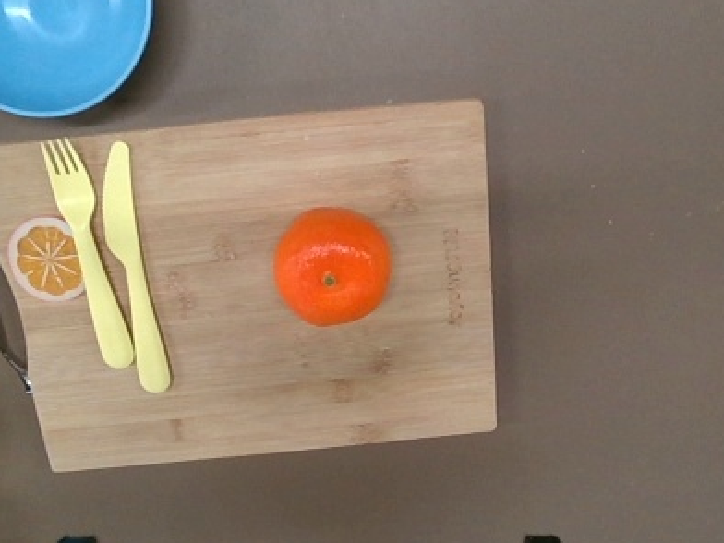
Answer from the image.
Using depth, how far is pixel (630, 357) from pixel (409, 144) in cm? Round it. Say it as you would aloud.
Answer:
twenty-three centimetres
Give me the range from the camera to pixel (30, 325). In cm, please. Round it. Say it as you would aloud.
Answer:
forty-nine centimetres
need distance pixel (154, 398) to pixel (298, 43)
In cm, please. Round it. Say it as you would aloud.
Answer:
twenty-six centimetres
